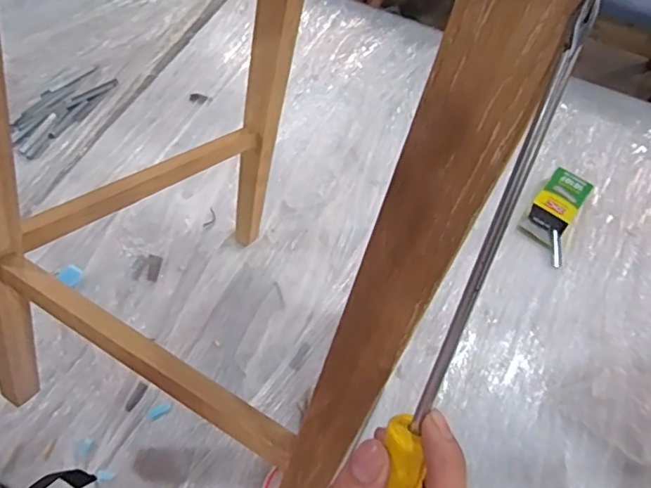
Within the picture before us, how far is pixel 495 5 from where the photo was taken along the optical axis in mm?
185

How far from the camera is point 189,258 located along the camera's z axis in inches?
35.77

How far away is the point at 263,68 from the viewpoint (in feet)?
2.260

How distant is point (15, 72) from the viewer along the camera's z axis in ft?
3.607

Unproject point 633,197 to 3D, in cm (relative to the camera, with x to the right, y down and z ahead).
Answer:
(59.4, -8.9, 102.3)

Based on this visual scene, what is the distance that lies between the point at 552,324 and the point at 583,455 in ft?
0.673

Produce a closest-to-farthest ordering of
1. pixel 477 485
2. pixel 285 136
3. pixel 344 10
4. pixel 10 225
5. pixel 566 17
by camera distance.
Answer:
pixel 566 17 → pixel 10 225 → pixel 477 485 → pixel 285 136 → pixel 344 10

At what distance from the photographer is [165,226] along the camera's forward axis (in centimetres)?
92.3

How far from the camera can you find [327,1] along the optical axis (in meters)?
1.268

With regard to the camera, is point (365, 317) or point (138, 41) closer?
point (365, 317)

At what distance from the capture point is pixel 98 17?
1.192 metres

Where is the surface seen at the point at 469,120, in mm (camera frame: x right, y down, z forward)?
(57, -49, 209)

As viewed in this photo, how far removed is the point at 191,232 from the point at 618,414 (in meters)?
0.746

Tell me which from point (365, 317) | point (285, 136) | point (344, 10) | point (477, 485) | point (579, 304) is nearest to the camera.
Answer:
point (365, 317)

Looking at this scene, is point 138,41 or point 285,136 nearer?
point 285,136

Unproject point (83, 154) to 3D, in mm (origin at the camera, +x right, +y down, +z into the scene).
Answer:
(-463, -172, 1013)

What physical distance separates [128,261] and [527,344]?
2.228 ft

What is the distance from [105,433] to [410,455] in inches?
26.36

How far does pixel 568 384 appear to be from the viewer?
2.740 ft

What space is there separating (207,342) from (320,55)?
0.682 meters

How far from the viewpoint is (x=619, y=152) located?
1.076 meters

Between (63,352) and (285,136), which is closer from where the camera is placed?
(63,352)

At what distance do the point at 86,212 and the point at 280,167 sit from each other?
0.499 m
